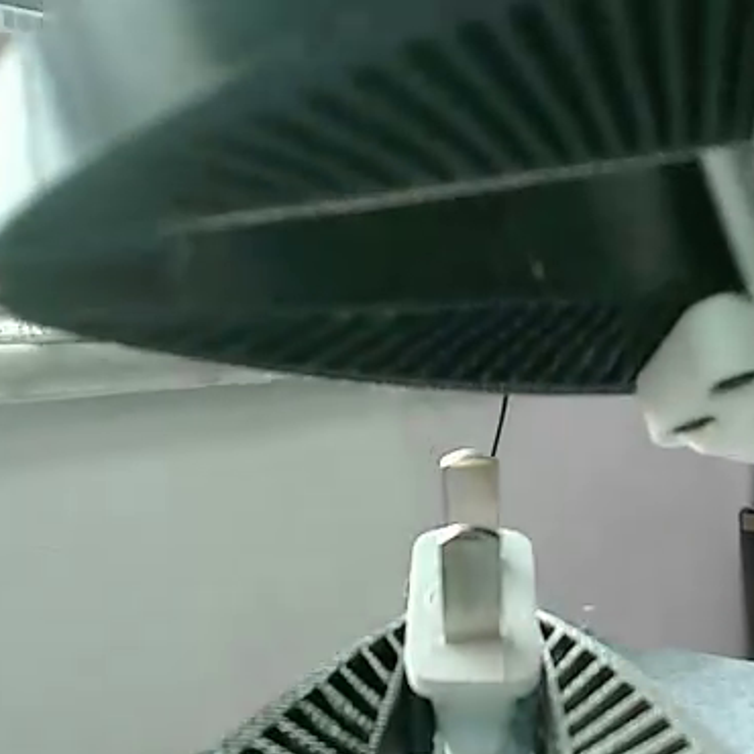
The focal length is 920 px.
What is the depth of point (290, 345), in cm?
9.3
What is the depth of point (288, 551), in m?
0.626
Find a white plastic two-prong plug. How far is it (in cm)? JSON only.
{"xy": [473, 642], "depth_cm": 11.5}
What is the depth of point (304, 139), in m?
0.066
